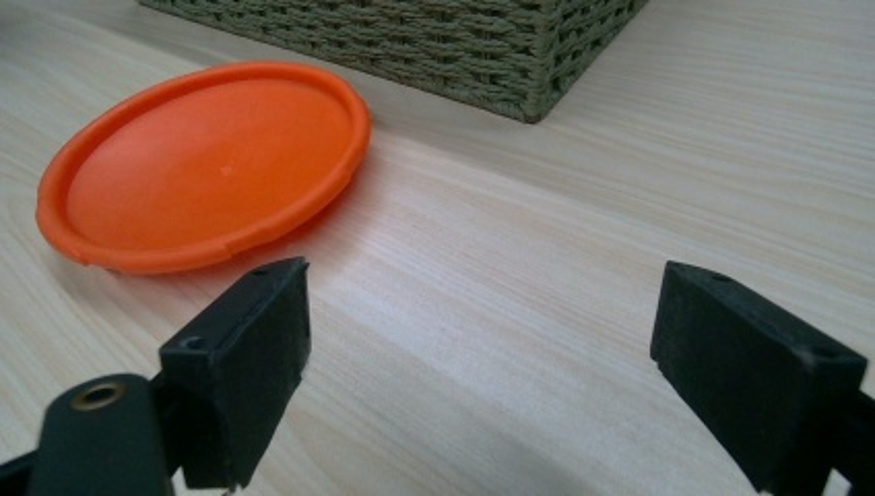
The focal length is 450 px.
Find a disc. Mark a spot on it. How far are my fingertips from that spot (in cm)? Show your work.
Where the fingertips would meet: at (472, 274), depth ≈ 11.2 cm
Disc: at (203, 162), depth ≈ 22.8 cm
Forward = object depth - fingertip depth = 22.8 - 11.2 = 11.6 cm
Right of the fingertips ≈ -12.8 cm
Down from the fingertips ≈ -5.0 cm
Total distance = sqrt(forward^2 + right^2 + down^2) = sqrt(11.6^2 + (-12.8)^2 + (-5.0)^2) = 18.0 cm
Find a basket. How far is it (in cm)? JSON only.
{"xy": [434, 42], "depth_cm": 23.8}
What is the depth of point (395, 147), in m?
0.234
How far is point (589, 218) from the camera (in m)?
0.193
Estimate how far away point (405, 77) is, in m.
0.267
